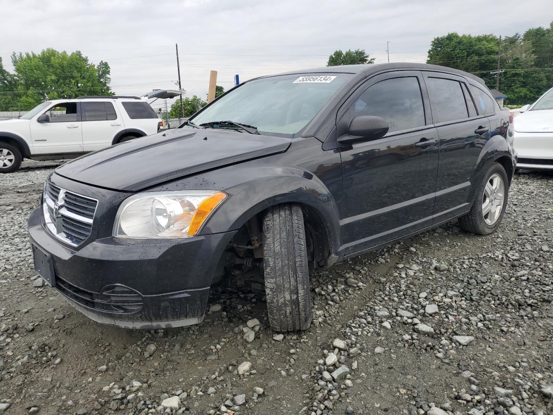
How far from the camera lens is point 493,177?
4.16 meters

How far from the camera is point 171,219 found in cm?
210

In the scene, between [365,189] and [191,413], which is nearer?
[191,413]

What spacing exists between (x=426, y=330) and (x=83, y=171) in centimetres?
232

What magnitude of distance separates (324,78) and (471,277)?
1979mm

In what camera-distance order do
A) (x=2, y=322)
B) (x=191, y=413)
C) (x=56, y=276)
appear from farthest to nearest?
(x=2, y=322) > (x=56, y=276) > (x=191, y=413)

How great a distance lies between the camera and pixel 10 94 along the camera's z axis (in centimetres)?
7525

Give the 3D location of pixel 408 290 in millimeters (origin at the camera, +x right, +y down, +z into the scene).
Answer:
(1004, 635, 3129)

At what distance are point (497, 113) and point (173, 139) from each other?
10.9 feet

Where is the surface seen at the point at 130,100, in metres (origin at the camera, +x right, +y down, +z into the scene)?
(-3.91, -2.85, 10.95)

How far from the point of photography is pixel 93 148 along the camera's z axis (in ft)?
34.3

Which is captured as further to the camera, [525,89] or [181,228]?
[525,89]

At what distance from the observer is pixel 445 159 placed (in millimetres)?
3461

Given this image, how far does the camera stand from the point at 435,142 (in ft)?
11.0

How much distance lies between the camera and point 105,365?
2301 mm

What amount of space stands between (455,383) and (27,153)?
10.6 metres

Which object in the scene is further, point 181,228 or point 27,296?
point 27,296

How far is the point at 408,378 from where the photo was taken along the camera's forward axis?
214 centimetres

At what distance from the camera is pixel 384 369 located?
2225mm

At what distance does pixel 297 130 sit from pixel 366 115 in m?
0.49

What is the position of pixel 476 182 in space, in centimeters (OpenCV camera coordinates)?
(188, -23, 385)

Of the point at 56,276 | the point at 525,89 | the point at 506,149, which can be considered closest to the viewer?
the point at 56,276

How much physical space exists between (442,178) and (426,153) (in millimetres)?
331
